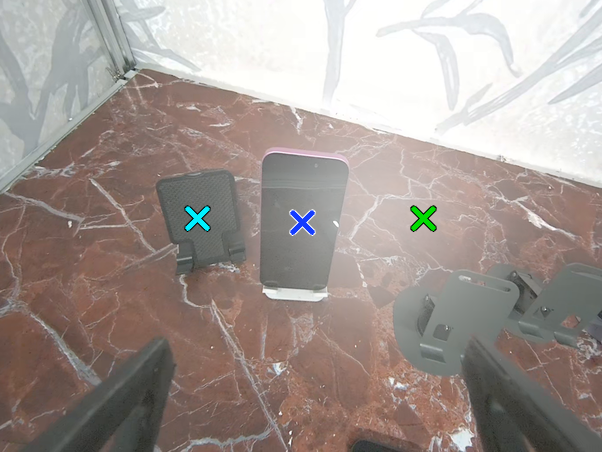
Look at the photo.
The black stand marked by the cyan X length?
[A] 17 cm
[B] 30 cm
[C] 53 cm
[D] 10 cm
D
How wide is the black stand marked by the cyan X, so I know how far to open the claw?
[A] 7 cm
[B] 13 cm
A
